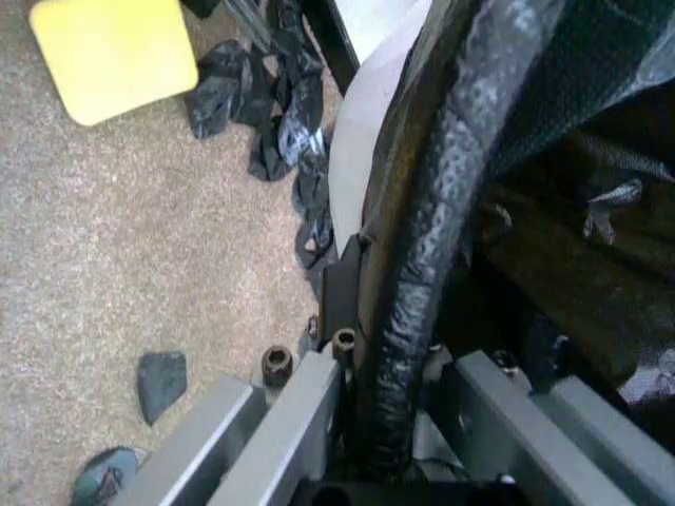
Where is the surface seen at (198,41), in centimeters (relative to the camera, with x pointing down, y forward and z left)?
(-16.8, 35.7, 14.3)

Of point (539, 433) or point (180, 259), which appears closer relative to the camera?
point (539, 433)

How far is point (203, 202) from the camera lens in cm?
39.5

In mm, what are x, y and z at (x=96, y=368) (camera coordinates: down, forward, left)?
(85, 342, 240)

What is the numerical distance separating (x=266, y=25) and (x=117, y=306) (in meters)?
0.289

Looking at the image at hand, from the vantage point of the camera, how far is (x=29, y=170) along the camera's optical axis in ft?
0.913

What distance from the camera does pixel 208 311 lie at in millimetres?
426

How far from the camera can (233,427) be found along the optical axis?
2.89 inches

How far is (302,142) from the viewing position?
1.592ft

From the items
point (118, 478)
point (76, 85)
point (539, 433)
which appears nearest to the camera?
point (539, 433)

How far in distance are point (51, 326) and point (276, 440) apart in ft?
1.132

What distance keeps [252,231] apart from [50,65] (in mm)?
238

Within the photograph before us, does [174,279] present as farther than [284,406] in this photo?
Yes

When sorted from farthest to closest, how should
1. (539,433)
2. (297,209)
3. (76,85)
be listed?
(297,209), (76,85), (539,433)

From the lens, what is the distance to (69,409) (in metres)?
0.330

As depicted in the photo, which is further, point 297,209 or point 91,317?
point 297,209

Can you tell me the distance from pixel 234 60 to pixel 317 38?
136 mm

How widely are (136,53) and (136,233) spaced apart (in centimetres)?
13.0

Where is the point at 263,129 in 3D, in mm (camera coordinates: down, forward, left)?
(-120, 435, 92)

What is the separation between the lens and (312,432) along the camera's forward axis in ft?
0.237

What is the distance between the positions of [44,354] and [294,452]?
0.354 metres

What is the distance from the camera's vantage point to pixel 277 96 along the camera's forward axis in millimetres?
440

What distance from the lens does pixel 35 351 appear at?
0.302m
